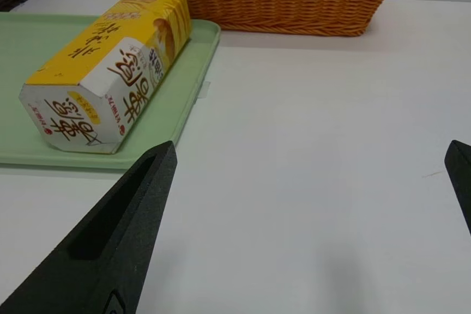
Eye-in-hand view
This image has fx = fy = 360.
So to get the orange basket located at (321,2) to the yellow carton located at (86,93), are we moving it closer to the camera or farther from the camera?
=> closer
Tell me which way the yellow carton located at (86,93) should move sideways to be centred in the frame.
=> right
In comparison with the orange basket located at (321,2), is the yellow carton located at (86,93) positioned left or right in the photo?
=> left
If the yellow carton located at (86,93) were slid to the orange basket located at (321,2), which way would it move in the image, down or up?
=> up
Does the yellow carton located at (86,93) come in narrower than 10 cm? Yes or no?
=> yes
